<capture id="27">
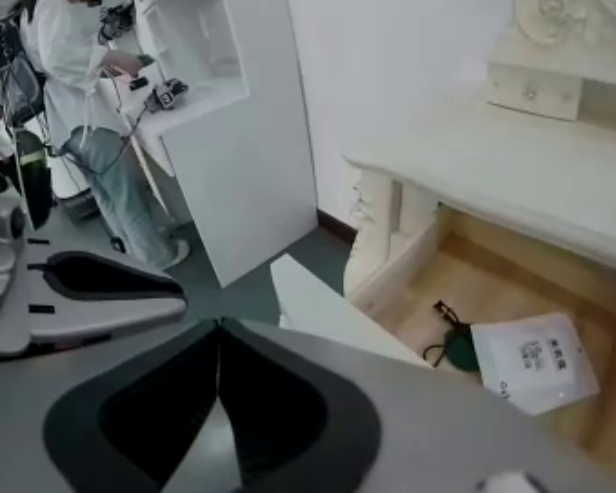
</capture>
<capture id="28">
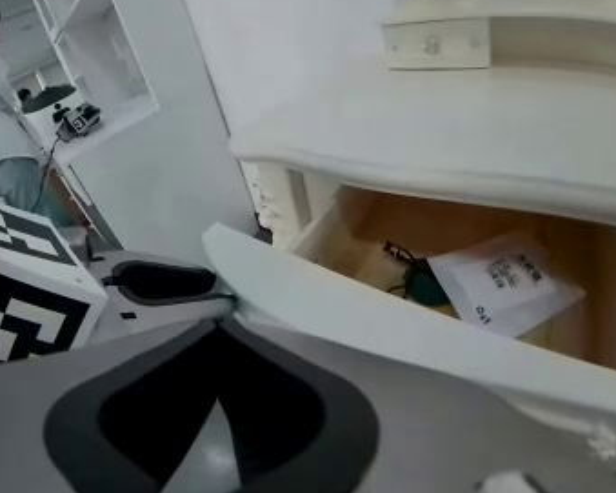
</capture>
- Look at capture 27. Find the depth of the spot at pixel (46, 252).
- 12.4 cm
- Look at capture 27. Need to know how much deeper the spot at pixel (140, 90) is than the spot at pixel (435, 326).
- 128.6 cm
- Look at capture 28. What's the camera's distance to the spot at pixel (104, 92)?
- 98.6 cm
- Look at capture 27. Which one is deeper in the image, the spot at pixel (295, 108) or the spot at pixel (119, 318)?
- the spot at pixel (295, 108)
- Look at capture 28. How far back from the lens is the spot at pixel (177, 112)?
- 76.3 cm
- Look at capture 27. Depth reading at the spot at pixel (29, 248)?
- 11.7 cm
